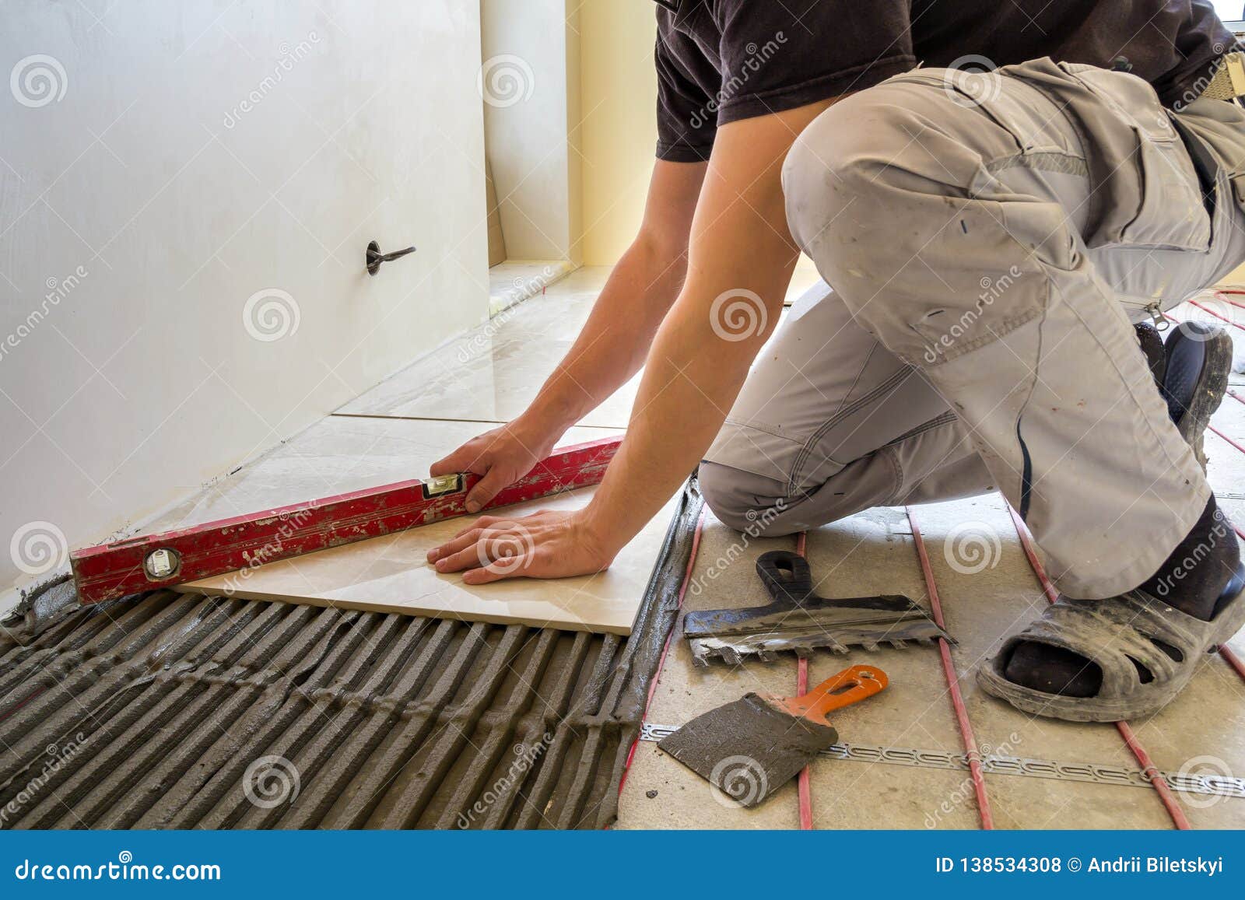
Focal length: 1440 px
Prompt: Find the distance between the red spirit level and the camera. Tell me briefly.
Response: Somewhere near 171 cm.

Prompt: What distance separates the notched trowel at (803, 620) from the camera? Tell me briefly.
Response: Roughly 154 cm from the viewpoint.

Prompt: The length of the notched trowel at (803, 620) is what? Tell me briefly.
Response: Best guess, 26 cm.

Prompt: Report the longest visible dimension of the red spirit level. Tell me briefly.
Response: Approximately 65 cm.

